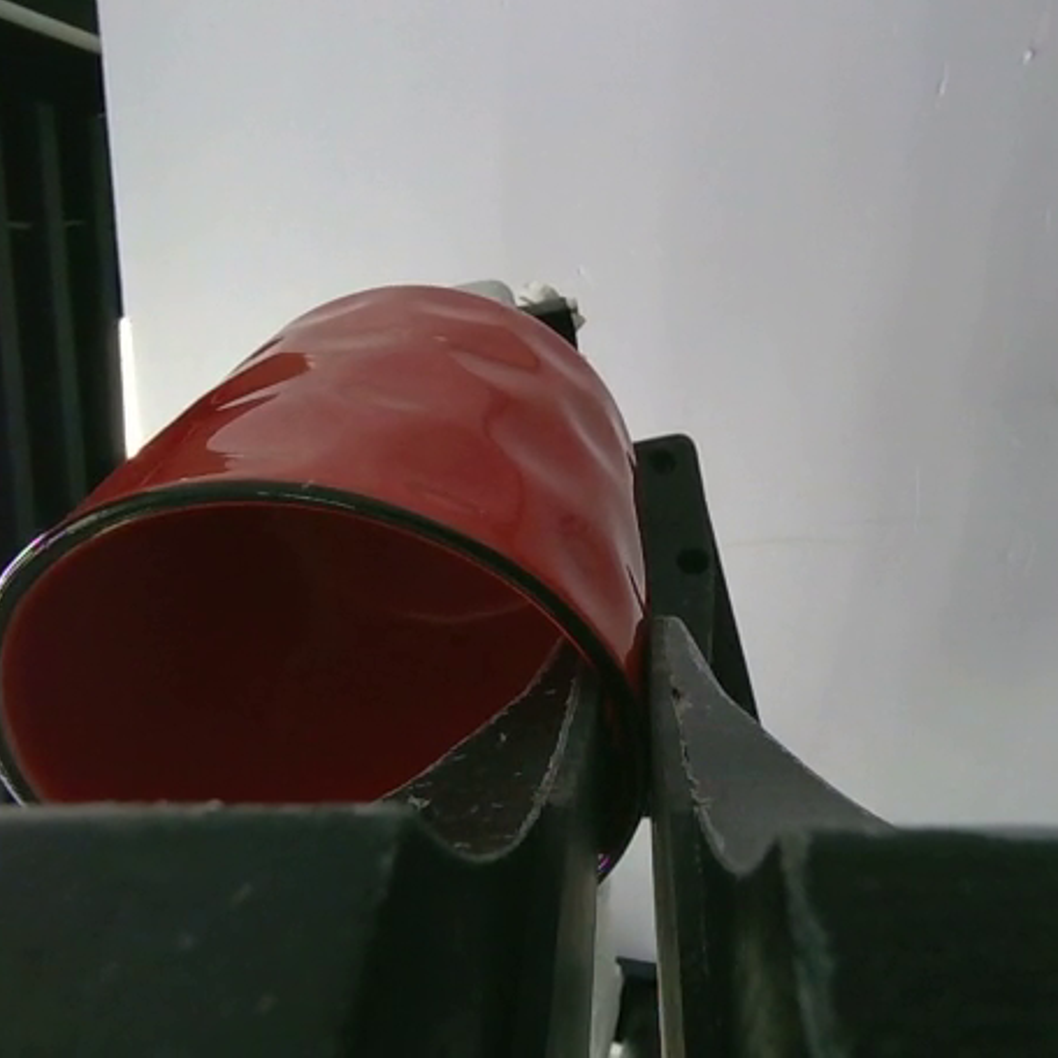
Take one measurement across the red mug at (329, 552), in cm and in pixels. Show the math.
Actual size ≈ 7.8 cm
Edge pixels: (57, 527), (644, 582)
Apparent size = √((644 - 57)² + (582 - 527)²) = 590 px
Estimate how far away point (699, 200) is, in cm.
68.2
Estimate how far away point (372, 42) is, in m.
0.69
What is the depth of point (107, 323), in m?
2.11
